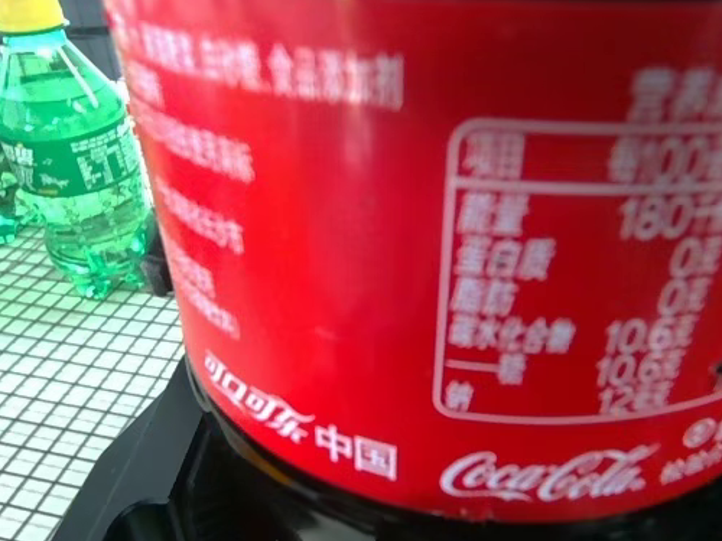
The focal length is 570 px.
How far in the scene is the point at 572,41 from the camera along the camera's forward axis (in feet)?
0.119

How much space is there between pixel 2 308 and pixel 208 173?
337mm

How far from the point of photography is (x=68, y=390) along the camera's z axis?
28.0 centimetres

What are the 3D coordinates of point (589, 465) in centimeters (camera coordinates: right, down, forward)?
(2.2, 1.9, 5.4)

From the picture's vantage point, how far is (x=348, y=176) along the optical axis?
0.144 feet

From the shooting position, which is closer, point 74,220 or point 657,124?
point 657,124

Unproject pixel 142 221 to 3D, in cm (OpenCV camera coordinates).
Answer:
(-12.3, -2.8, 32.6)

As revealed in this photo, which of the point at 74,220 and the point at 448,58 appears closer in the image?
the point at 448,58

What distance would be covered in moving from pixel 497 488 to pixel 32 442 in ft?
0.858

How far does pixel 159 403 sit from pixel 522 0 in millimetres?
60

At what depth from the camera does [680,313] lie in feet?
0.153

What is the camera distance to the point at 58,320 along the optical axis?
32.0 centimetres

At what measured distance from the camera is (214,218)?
0.052 metres

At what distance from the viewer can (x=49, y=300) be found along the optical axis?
1.095 ft

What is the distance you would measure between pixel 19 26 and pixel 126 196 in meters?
0.090

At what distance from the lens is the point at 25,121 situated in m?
0.270

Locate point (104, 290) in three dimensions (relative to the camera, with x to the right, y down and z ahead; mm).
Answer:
(-147, 12, 331)

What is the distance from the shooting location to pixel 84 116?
276 mm
